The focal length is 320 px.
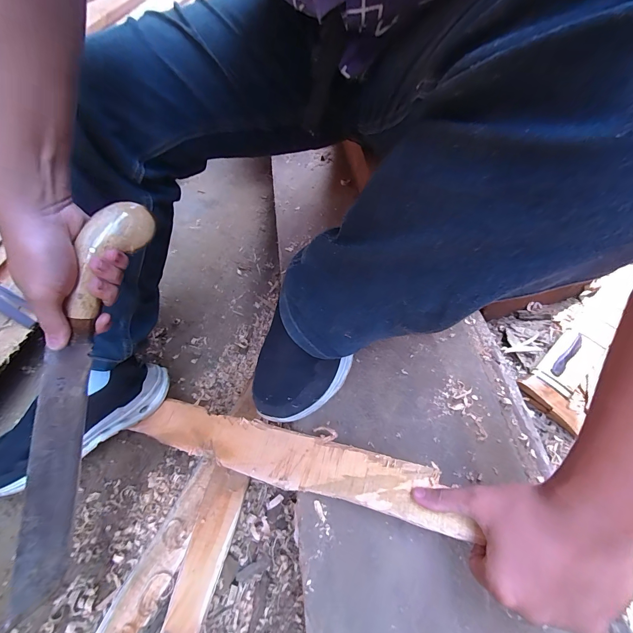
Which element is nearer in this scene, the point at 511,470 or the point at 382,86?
the point at 382,86

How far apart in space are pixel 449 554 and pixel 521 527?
115mm

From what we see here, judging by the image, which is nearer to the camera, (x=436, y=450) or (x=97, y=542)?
(x=436, y=450)

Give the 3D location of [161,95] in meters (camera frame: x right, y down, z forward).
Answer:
(-0.168, -0.239, 0.343)

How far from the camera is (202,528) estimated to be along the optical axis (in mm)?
466

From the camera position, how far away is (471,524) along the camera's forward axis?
27.2 centimetres

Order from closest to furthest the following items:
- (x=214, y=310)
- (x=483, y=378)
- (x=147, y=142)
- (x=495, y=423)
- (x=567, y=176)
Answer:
(x=567, y=176)
(x=147, y=142)
(x=495, y=423)
(x=483, y=378)
(x=214, y=310)

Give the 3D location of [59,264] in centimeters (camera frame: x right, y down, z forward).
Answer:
(-21.1, -4.3, 25.9)

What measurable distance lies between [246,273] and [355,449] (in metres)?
0.538

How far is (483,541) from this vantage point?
0.264 metres

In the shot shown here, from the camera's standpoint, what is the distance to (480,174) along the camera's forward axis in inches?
5.70

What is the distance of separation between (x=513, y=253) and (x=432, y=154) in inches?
2.54

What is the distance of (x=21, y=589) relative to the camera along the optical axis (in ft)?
1.035

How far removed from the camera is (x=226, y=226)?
0.824 meters

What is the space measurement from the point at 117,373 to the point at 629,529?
55.8 cm

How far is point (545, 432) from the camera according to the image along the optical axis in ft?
1.515

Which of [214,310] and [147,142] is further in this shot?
[214,310]

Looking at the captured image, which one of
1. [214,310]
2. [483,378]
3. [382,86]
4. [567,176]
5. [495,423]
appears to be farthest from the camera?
[214,310]

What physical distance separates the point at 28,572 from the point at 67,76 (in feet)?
1.508

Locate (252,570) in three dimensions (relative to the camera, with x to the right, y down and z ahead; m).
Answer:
(-0.091, 0.361, 0.452)

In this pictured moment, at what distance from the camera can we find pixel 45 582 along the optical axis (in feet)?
1.071

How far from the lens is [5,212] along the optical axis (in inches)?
9.31

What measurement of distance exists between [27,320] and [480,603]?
0.669 meters
